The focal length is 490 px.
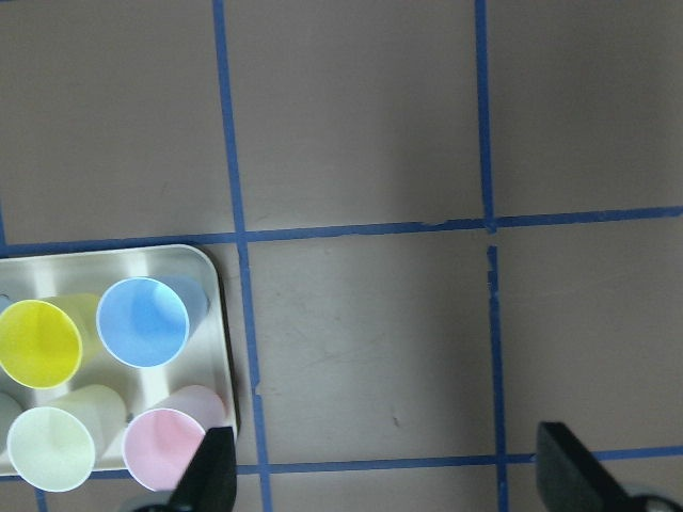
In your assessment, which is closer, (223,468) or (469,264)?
(223,468)

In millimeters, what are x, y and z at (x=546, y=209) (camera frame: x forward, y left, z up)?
(465, -190, 46)

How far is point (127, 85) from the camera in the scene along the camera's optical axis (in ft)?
1.528

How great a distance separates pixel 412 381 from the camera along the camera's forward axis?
1.606 feet

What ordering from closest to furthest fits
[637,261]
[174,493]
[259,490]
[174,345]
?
[174,493], [174,345], [637,261], [259,490]

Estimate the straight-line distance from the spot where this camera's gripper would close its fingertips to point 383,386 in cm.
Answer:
33.9

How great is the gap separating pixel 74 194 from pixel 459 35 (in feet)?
1.292

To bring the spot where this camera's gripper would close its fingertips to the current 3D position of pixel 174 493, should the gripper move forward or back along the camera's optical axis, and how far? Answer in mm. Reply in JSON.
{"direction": "back", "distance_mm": 47}

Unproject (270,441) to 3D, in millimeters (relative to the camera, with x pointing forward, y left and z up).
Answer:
(502, 75, -186)

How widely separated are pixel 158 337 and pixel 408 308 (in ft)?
0.778

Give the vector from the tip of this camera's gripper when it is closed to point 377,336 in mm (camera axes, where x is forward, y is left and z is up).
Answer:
(325, -20, -20)

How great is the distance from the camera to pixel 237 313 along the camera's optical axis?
1.599 ft

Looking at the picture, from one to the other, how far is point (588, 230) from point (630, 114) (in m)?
0.112

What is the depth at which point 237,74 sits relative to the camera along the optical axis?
46.1 cm

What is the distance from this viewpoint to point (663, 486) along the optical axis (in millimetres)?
494

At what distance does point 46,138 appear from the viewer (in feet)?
1.556

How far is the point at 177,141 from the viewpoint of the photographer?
1.543 feet

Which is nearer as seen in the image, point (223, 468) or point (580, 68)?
point (223, 468)

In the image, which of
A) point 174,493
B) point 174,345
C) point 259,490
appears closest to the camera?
point 174,493

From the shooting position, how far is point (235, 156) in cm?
47.0

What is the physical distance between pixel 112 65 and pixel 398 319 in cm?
36.3

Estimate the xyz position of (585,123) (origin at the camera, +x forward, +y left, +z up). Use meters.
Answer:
(0.455, -0.222, 0.124)

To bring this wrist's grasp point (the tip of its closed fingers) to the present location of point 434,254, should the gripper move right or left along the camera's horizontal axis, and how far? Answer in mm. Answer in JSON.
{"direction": "right", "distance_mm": 74}

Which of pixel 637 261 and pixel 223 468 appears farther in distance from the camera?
pixel 637 261

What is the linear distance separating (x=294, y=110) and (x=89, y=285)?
0.866 feet

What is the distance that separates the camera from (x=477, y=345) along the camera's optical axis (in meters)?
0.483

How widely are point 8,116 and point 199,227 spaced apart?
21.1 cm
